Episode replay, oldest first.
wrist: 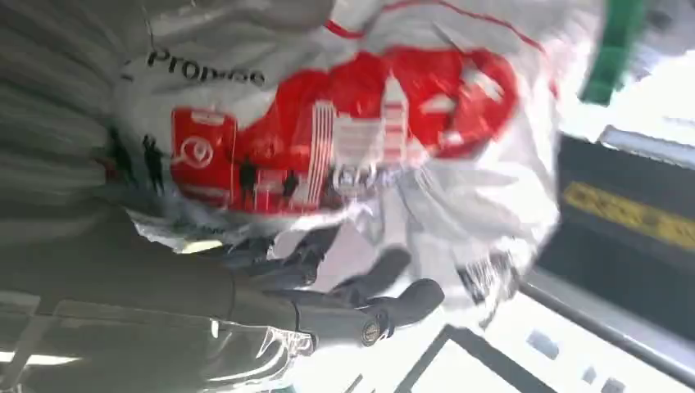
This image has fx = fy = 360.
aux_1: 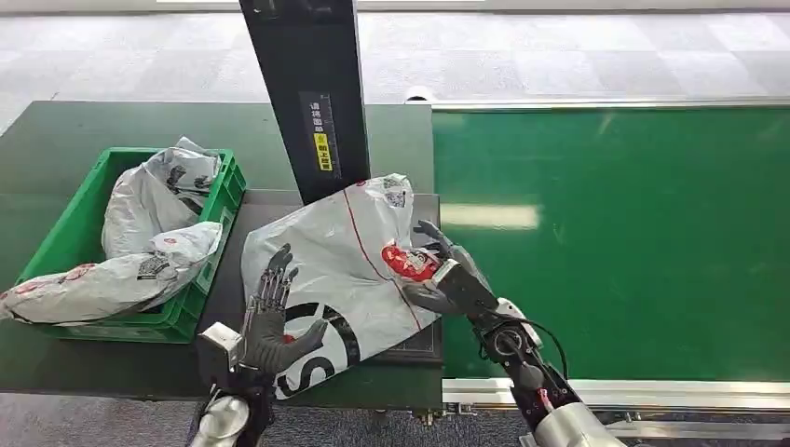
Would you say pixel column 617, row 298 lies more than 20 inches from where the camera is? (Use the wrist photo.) Nope.
